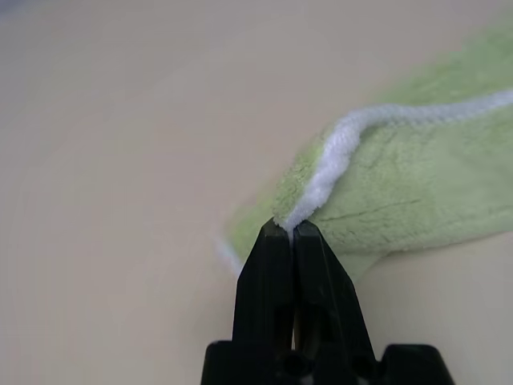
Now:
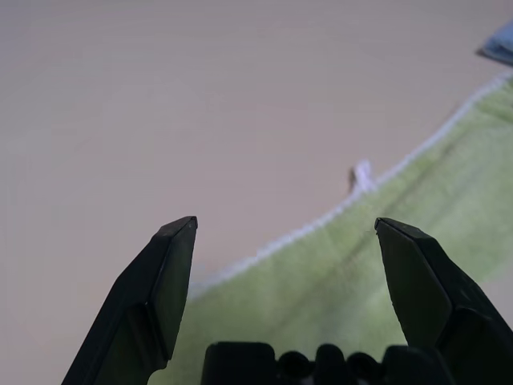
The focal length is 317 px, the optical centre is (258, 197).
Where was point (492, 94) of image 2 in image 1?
out of view
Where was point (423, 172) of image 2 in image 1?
out of view
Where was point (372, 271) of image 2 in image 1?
out of view
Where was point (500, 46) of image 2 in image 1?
out of view
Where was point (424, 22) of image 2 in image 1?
out of view
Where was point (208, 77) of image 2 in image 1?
out of view
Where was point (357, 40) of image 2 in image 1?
out of view
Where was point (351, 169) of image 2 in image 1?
out of view
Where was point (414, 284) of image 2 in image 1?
on the gripper
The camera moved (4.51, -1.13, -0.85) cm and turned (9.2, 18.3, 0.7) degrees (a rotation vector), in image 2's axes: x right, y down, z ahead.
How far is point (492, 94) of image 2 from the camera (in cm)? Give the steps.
Match in image 1: out of view, so can't triangulate
Depth ≈ 35.2 cm
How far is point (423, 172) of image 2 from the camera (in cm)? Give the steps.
Match in image 1: out of view, so can't triangulate
Depth ≈ 27.2 cm
